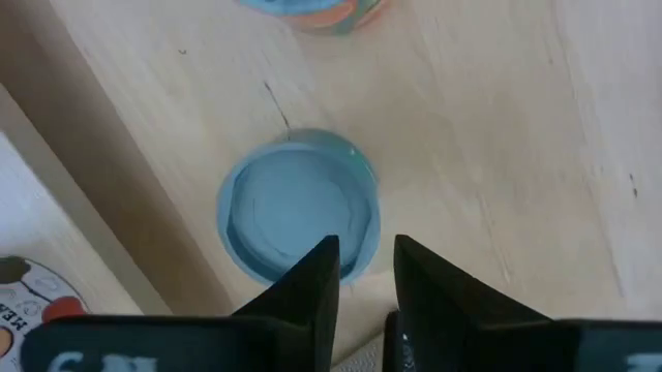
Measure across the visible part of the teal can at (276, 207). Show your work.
Actual size ≈ 6.6 cm
Opposite edges: (216, 209), (378, 204)
Apparent size = sqrt((378 - 216)^2 + (209 - 204)^2) = 162 px
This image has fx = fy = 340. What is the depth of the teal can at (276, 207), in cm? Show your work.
Distance from the camera = focal length * actual size / apparent size = 340 * 6.6 / 162 = 13.9 cm
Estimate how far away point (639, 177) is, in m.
0.137
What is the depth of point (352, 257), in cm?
14.4
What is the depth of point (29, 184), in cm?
12.6
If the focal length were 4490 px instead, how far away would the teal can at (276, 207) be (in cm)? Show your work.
Distance from the camera = focal length * actual size / apparent size = 4490 * 6.6 / 162 = 182.9 cm
